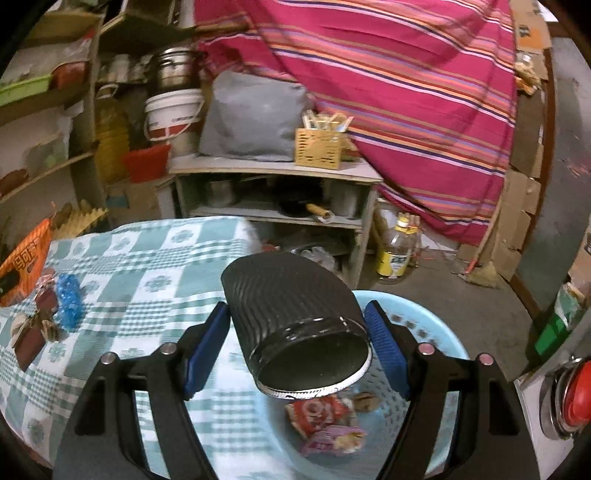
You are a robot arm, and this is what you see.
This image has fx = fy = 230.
[request] What distance separates the surface at (175, 240) from the camera?
[1] 0.168 m
[2] 0.270 m
[3] 0.435 m
[reply] [3] 0.435 m
[request] What distance separates the surface at (419, 278) from the camera?
[1] 0.582 m
[2] 1.110 m
[3] 0.305 m
[4] 0.160 m
[reply] [2] 1.110 m
[request] What distance separates the surface at (393, 269) from the camera?
[1] 1.021 m
[2] 2.029 m
[reply] [1] 1.021 m
[request] What distance separates the surface at (425, 88) from the camera?
[1] 0.413 m
[2] 1.471 m
[3] 0.219 m
[4] 0.779 m
[reply] [4] 0.779 m
[request] What distance separates the surface at (416, 272) from the camera?
[1] 0.692 m
[2] 1.160 m
[reply] [2] 1.160 m
[request] What distance separates the surface at (221, 247) from the camera?
[1] 1.541 m
[2] 0.796 m
[3] 0.412 m
[4] 0.213 m
[reply] [3] 0.412 m
